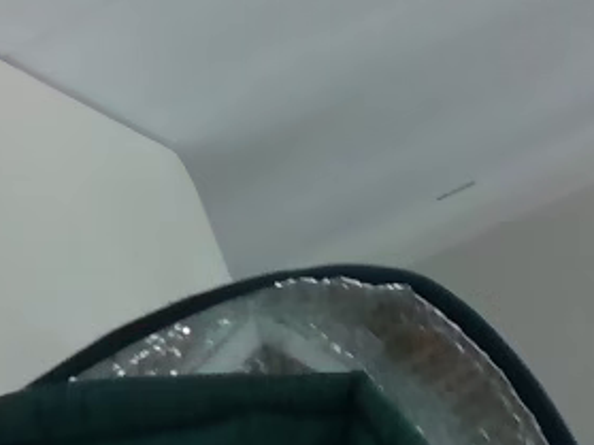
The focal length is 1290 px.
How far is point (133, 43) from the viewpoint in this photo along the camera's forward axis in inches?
26.71

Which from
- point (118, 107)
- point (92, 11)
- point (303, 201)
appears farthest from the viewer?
point (303, 201)

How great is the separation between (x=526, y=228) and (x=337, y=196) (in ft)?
1.270

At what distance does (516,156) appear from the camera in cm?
119.3

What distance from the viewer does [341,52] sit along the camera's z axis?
794 millimetres

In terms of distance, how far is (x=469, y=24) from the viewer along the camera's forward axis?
829 mm

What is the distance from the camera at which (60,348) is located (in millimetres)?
578

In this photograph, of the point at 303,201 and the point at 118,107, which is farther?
the point at 303,201

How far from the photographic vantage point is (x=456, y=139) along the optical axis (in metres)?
1.069

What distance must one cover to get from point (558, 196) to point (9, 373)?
0.991 metres

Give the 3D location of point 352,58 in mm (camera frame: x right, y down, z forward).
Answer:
(34, -100, 813)

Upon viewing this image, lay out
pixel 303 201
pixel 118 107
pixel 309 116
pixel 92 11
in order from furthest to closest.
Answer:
pixel 303 201, pixel 309 116, pixel 118 107, pixel 92 11

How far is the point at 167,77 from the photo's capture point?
0.737m

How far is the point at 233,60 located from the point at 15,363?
0.907ft

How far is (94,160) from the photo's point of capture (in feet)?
2.334

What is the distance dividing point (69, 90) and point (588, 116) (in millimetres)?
582

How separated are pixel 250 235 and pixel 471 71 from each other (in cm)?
28.1

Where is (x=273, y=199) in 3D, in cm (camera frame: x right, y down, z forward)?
(-1.9, -1.9, 104.1)

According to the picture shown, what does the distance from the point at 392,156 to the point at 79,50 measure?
0.430 m

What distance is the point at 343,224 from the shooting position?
120.8 centimetres

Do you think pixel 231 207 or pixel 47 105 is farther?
pixel 231 207

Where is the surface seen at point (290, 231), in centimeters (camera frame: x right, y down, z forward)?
(-0.6, 0.8, 115.4)

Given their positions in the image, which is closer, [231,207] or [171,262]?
[171,262]
